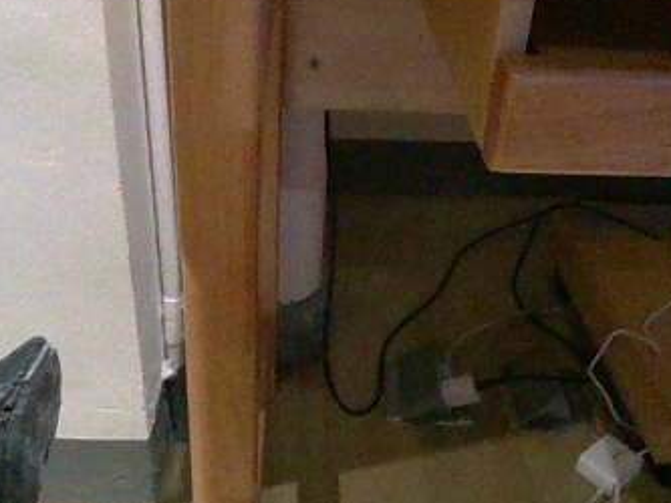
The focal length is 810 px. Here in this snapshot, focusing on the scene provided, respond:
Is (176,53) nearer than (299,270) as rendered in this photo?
Yes

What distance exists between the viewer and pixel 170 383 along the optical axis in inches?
35.08

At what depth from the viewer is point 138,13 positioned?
25.22 inches

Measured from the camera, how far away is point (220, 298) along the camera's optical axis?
1.289ft

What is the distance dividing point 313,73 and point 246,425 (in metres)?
0.498

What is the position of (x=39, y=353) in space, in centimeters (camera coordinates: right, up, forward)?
(-3.5, -1.2, 9.4)

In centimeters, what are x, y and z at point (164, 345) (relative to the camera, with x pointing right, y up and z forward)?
(-18.7, -10.1, 87.7)

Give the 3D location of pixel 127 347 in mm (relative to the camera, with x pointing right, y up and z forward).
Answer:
(-207, -95, 803)

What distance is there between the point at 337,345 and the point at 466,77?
32.82 inches

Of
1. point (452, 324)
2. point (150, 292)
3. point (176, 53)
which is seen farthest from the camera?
point (452, 324)

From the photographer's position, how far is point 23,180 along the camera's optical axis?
26.78 inches

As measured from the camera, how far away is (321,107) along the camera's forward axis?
0.877 m

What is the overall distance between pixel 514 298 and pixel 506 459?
1.094 ft

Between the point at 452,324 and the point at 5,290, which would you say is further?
the point at 452,324

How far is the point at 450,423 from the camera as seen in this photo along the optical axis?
1050mm

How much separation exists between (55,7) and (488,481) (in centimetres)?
71.9

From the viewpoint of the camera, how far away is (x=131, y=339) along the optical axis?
2.612ft

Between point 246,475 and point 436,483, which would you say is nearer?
point 246,475

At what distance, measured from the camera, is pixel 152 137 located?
71.8cm

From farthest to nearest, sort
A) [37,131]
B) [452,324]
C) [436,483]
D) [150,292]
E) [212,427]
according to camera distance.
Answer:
[452,324] > [436,483] > [150,292] > [37,131] > [212,427]

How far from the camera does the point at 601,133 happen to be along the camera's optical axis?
0.315m

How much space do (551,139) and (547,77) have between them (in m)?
0.026

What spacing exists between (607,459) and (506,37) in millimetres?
801
